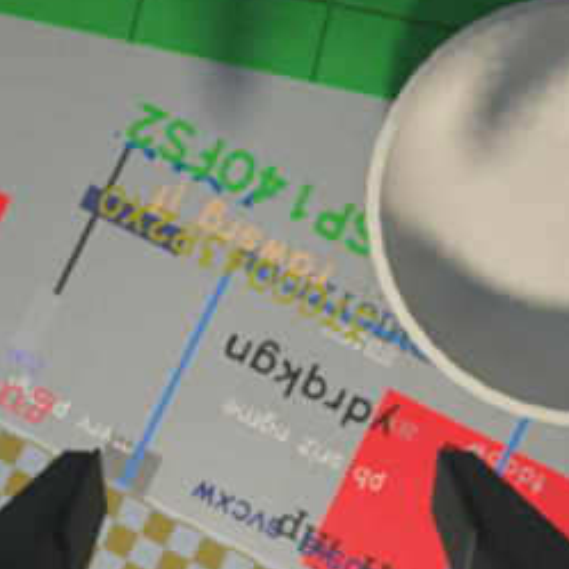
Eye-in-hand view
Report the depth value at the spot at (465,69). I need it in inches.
5.9 in.

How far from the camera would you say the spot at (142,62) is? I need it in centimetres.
The camera is 17.1 cm from the spot at (142,62).

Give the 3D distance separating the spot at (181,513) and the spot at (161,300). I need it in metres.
Estimated: 0.061 m.

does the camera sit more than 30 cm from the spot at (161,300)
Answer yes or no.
No.

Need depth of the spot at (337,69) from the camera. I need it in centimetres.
16.8 cm from the camera.

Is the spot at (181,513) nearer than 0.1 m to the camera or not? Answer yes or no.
No.

